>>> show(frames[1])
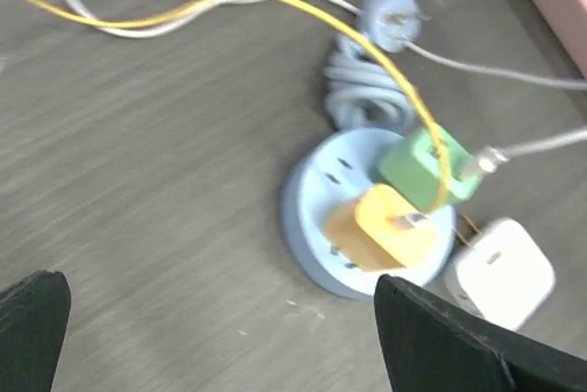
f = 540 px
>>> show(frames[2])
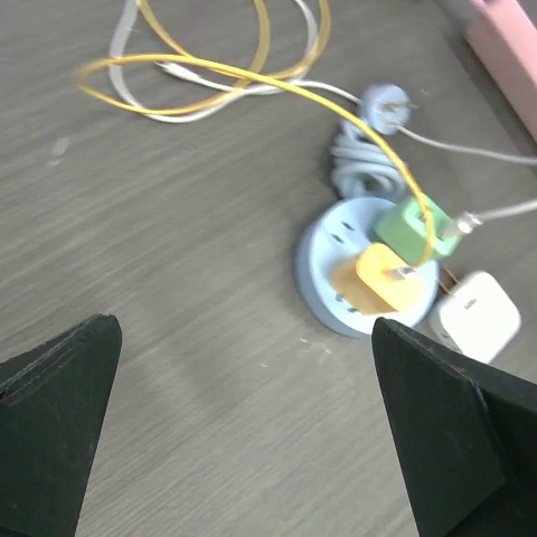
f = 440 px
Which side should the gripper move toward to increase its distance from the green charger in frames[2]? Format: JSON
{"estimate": "left"}
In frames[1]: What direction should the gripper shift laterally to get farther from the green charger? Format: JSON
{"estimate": "left"}
